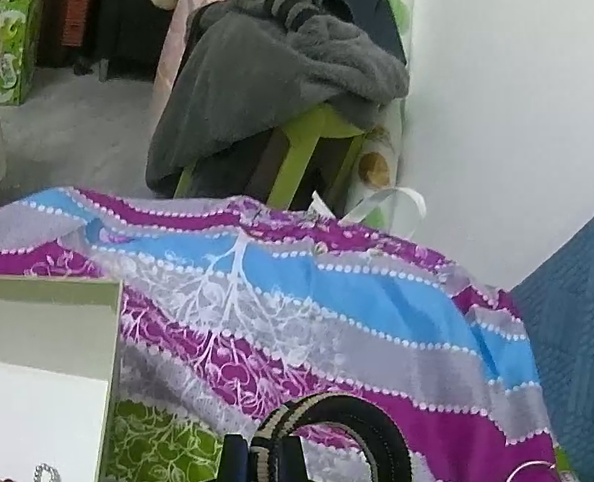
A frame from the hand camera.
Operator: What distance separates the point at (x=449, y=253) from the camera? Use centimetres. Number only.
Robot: 75.6
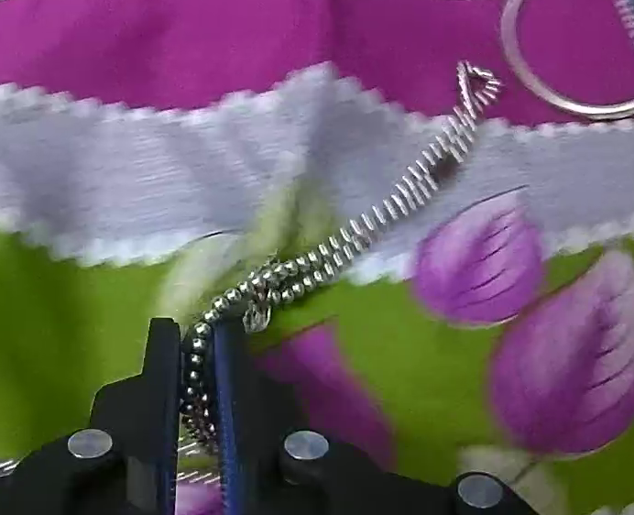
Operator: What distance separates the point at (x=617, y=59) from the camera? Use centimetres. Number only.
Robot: 15.9
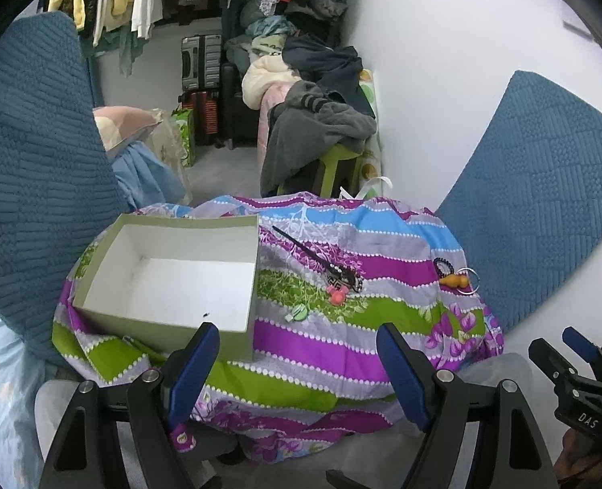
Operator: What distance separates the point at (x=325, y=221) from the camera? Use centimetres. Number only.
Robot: 50.7
